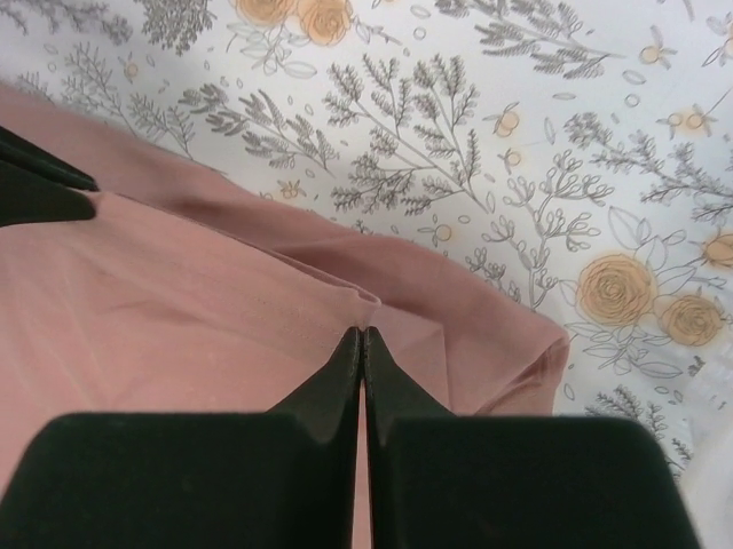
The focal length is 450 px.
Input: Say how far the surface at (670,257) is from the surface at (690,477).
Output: 12.1 cm
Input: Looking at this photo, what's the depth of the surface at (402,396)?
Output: 8.8 cm
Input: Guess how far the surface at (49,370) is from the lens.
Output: 32.8 cm
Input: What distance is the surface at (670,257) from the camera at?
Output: 23.3 cm
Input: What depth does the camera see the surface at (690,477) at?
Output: 24.2 cm
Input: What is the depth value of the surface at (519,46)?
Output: 23.6 cm
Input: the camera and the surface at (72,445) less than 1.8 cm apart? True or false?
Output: false
